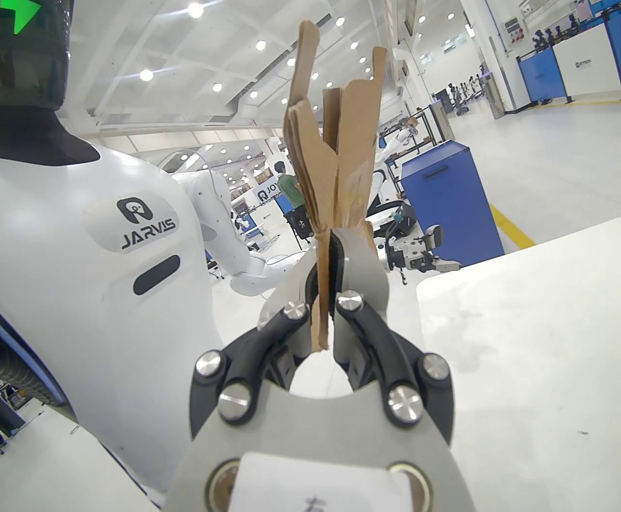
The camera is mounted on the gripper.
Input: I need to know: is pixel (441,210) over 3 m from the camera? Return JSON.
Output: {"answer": false}
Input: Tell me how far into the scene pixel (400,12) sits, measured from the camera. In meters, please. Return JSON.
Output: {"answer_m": 5.11}
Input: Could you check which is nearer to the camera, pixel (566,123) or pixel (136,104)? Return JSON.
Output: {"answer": "pixel (566,123)"}
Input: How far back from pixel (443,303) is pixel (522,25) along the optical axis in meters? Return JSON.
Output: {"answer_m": 3.36}
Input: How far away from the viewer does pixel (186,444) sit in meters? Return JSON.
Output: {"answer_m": 0.30}
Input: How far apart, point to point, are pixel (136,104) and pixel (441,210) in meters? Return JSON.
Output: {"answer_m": 5.59}
